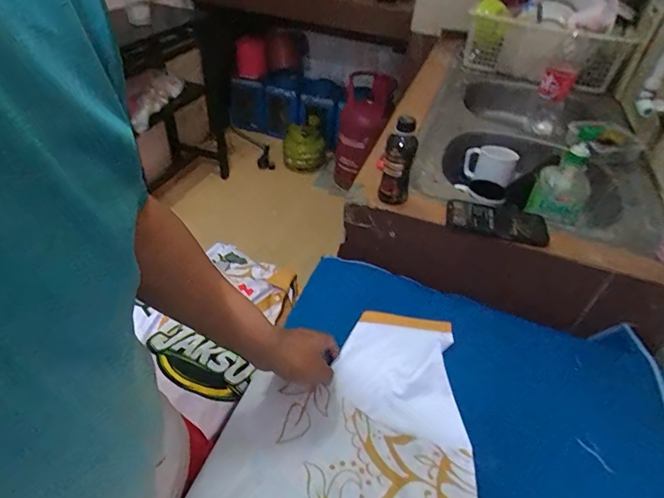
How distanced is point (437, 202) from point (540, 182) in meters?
0.24

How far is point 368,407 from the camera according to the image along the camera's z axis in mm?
577

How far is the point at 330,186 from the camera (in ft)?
7.90

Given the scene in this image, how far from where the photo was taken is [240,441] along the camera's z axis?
1.693 feet

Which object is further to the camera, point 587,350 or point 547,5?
point 547,5

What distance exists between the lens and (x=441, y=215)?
2.416ft

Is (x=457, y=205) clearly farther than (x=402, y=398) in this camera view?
Yes

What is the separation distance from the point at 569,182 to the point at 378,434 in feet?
1.93

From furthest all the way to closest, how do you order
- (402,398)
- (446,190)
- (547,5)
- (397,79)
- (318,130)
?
(318,130) → (397,79) → (547,5) → (446,190) → (402,398)

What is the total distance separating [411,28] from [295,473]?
6.690ft

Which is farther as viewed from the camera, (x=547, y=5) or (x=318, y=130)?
(x=318, y=130)

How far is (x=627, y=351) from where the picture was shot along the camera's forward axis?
0.68m

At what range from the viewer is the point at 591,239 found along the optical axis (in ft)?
2.42

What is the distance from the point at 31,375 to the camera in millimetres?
200

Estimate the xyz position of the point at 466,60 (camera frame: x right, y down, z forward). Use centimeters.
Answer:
(46.9, -66.0, 145.4)

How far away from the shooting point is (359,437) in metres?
0.55

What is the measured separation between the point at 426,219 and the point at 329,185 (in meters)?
1.72

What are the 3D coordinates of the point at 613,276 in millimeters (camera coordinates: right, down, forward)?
(466, 45, 689)

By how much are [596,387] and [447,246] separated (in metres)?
0.30

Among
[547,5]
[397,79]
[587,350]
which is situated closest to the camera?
[587,350]

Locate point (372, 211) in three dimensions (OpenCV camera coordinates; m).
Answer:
(0.073, -0.068, 0.748)

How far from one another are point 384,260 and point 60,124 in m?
0.64

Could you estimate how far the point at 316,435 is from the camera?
1.791 feet
